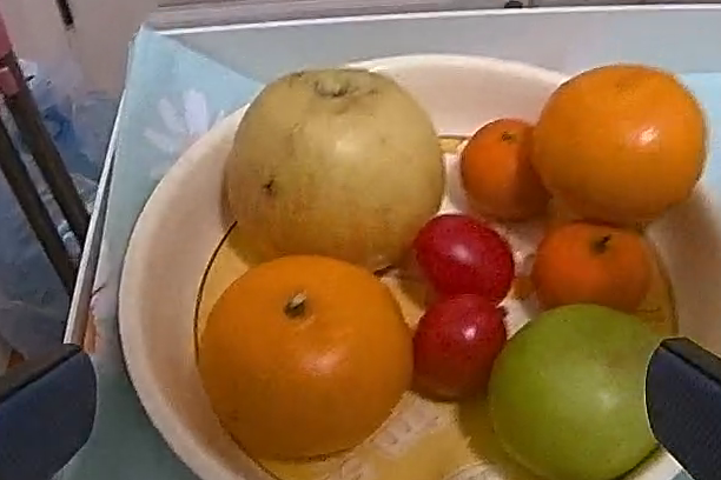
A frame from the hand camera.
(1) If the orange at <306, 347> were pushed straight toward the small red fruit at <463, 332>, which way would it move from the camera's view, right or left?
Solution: Right
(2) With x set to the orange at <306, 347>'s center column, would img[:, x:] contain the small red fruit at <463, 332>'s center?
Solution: Yes
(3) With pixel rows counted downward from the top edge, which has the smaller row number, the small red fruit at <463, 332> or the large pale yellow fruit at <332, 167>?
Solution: The large pale yellow fruit
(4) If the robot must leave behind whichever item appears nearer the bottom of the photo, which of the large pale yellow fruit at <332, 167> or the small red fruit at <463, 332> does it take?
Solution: The large pale yellow fruit
